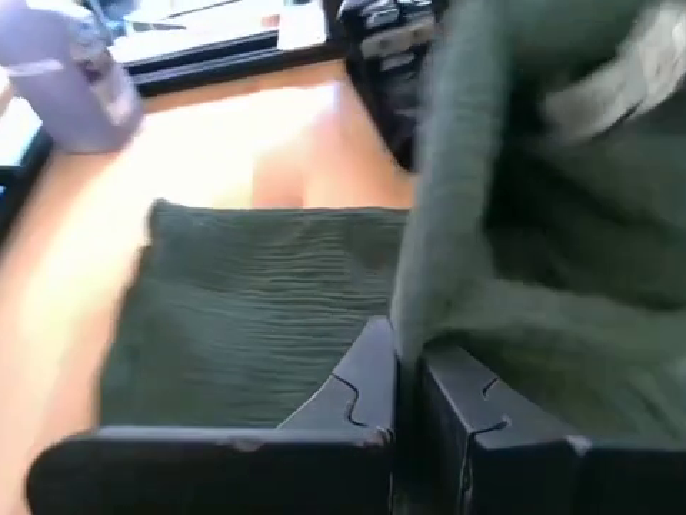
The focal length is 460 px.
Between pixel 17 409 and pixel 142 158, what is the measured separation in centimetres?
27.7

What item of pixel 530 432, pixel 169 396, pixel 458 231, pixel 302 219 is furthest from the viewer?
pixel 302 219

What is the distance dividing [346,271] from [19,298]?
28.0cm

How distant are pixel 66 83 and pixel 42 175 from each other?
110 mm

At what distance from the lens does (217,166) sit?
0.46 m

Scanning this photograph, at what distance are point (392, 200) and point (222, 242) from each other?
0.14 metres

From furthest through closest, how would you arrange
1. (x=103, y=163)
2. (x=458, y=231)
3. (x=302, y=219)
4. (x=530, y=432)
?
(x=103, y=163)
(x=302, y=219)
(x=458, y=231)
(x=530, y=432)

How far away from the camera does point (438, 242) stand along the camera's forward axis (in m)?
0.10

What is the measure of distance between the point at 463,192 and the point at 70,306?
37.0cm

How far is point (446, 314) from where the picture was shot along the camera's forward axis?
9.6 cm

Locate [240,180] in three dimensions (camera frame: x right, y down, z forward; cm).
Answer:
(-9.7, -7.3, 44.2)

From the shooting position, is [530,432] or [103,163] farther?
[103,163]

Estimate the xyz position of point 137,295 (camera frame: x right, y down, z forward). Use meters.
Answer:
(-0.160, 0.030, 0.359)

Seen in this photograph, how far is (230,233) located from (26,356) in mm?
178

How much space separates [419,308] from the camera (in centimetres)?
9.4

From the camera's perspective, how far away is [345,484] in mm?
36

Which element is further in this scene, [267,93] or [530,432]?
[267,93]

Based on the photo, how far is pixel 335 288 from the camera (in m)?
0.34

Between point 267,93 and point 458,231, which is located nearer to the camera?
point 458,231

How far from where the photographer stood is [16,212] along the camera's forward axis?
1.518ft

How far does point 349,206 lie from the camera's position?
39.6 cm

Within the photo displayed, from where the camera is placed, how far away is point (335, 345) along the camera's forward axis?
30.5 cm

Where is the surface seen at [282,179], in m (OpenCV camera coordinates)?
(-0.057, -0.073, 0.434)
